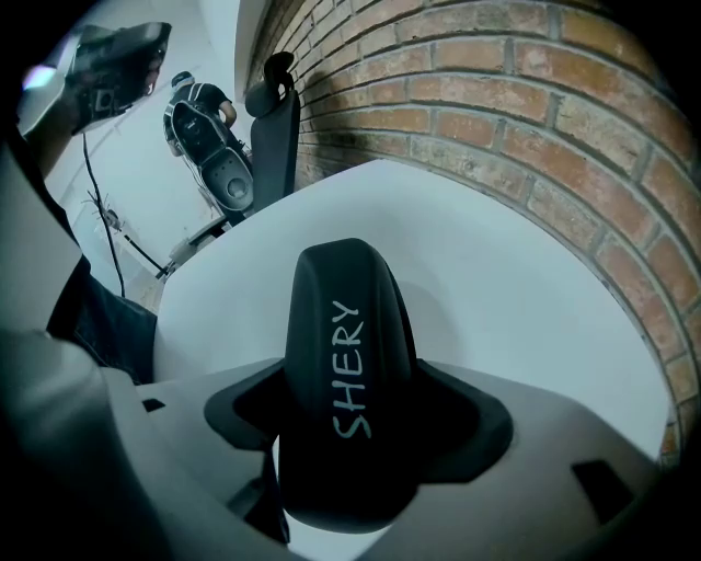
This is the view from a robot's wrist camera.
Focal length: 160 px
Relative to the camera, the spot at pixel <436, 260> sits at a depth of 17.9 cm.
Between the spot at pixel <231, 292> and the spot at pixel <423, 297>, the one more in the foreground is the spot at pixel <423, 297>.
Out of the spot at pixel <243, 288> and the spot at pixel <444, 353>, closest to the camera is the spot at pixel <444, 353>.
The distance between the lens and the spot at pixel <467, 228> is 19.5 cm.
